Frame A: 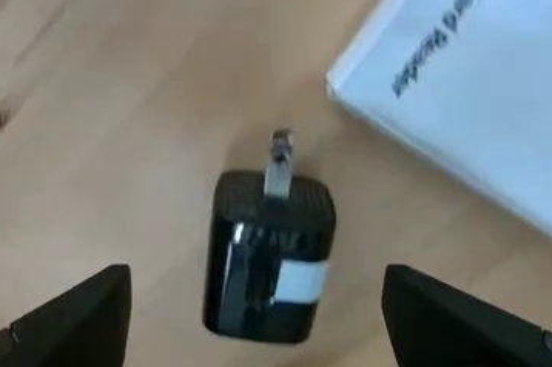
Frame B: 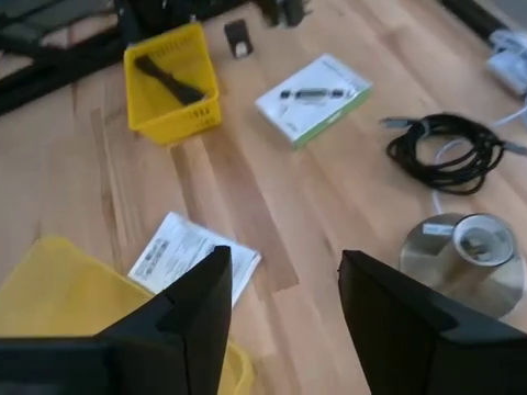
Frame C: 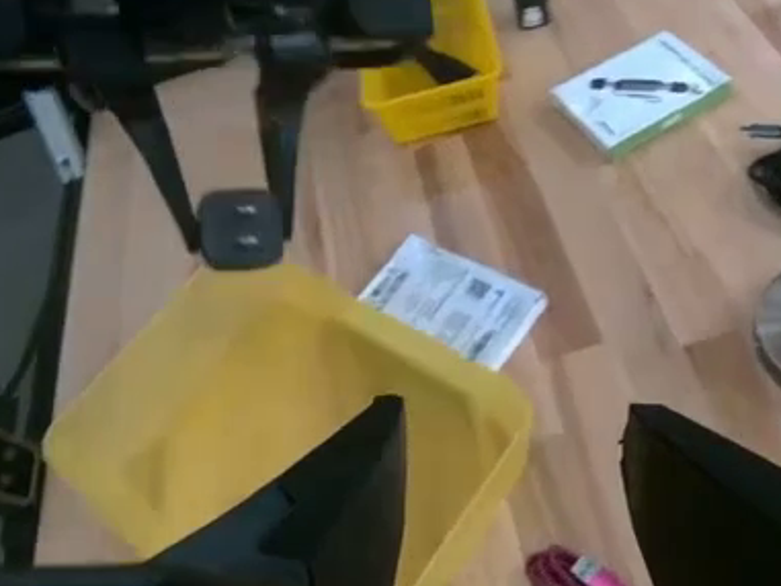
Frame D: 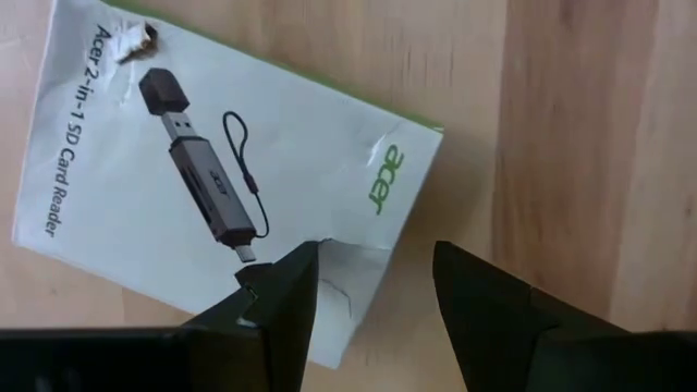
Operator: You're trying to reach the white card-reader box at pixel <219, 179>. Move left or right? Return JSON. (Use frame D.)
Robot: {"result": "left"}
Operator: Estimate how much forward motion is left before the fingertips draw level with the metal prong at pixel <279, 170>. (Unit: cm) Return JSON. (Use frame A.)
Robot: {"result_cm": 2.9}
